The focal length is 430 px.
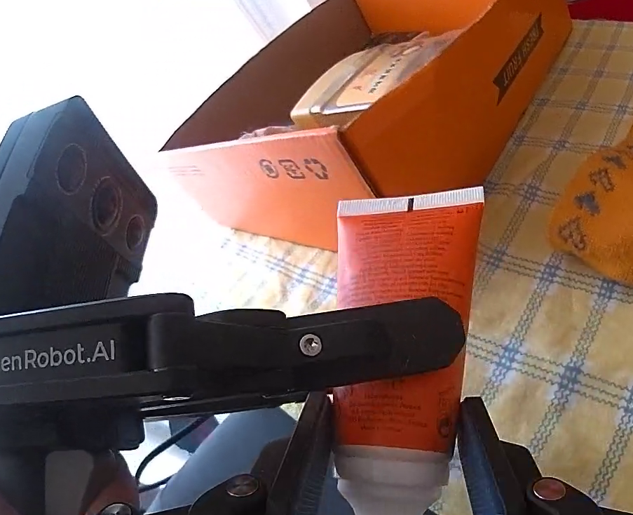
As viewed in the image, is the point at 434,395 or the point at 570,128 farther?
the point at 570,128

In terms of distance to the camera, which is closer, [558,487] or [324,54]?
[558,487]

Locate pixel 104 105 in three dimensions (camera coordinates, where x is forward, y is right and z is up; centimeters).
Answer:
(46.3, -26.5, 18.6)

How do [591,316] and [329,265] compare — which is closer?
[591,316]

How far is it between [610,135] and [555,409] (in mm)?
175

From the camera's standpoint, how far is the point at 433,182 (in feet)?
0.698

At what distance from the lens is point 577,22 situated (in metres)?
0.310

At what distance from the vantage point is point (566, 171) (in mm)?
213

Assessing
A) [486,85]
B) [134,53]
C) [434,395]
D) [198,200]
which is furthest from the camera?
[134,53]

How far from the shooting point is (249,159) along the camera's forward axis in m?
0.233

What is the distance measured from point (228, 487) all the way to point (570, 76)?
1.095 ft

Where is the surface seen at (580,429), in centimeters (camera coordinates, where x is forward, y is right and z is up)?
(13.0, 9.7, -6.4)

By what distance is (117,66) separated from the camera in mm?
445

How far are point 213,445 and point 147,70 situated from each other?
0.426 meters

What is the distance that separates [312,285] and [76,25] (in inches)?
16.81

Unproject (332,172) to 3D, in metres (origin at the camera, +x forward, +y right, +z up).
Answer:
(0.192, 0.007, 0.038)

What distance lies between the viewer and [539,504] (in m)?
0.065

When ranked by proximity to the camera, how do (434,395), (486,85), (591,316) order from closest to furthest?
(434,395) → (591,316) → (486,85)

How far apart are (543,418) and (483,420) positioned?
6.5 centimetres

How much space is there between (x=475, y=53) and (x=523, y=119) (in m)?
0.079

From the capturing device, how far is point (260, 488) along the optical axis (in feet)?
0.259

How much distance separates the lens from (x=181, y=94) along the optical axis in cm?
49.3

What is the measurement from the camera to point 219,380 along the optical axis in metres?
0.087
